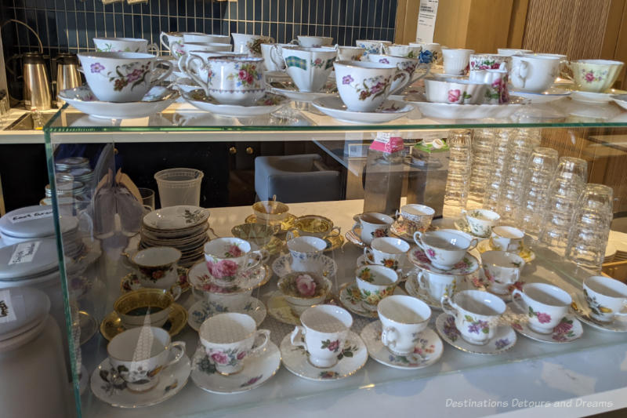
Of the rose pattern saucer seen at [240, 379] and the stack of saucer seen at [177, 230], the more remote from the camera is the stack of saucer.
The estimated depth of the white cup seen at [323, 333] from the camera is 1.11 meters.
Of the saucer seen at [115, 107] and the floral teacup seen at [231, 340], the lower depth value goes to the saucer.
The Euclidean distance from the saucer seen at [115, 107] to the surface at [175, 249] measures 0.42 meters.
